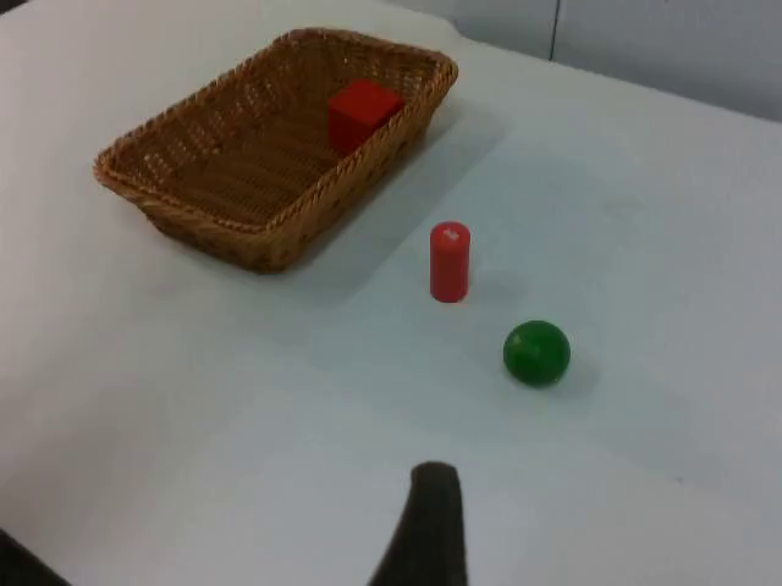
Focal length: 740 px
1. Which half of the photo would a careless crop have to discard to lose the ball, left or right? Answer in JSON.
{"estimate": "right"}
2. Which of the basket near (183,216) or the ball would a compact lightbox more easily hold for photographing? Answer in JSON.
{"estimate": "the ball"}
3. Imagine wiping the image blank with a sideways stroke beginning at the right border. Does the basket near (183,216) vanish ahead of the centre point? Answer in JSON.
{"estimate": "no"}
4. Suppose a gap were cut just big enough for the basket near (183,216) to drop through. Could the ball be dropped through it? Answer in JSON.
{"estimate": "yes"}
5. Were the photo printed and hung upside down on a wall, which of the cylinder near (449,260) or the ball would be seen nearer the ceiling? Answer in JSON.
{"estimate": "the ball"}
